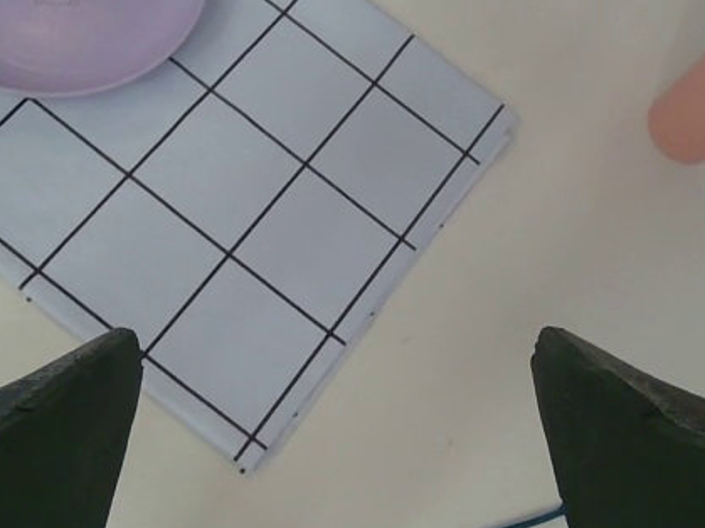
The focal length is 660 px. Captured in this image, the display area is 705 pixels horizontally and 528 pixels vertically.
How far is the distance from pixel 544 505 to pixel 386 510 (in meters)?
0.106

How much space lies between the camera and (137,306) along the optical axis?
0.404 meters

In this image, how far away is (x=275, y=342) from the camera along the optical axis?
41.7 centimetres

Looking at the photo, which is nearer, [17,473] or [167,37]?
[17,473]

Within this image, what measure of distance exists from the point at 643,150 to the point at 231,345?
346mm

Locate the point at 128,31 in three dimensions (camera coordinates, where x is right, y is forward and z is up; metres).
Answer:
(-0.152, 0.442, 0.158)

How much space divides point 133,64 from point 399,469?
1.033 ft

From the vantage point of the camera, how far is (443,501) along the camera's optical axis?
41.5 cm

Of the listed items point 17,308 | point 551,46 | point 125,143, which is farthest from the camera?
point 551,46

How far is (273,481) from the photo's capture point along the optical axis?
39.7cm

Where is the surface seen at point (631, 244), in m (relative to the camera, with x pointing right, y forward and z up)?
(0.206, 0.487, 0.014)

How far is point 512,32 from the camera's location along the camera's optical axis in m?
0.510

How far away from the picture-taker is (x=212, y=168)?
17.14 inches

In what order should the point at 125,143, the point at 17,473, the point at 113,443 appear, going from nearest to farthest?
the point at 17,473, the point at 113,443, the point at 125,143

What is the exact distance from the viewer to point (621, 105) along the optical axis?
1.690ft

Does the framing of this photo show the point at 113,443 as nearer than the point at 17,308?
Yes

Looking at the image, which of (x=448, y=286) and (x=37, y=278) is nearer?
(x=37, y=278)

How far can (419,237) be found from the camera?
0.453 metres

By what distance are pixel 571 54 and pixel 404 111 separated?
0.151 metres

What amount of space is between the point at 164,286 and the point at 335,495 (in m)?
0.168

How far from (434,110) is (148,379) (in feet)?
0.889

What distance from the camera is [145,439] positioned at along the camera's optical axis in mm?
388

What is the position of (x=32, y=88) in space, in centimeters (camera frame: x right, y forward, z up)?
(-20.4, 41.5, 11.2)
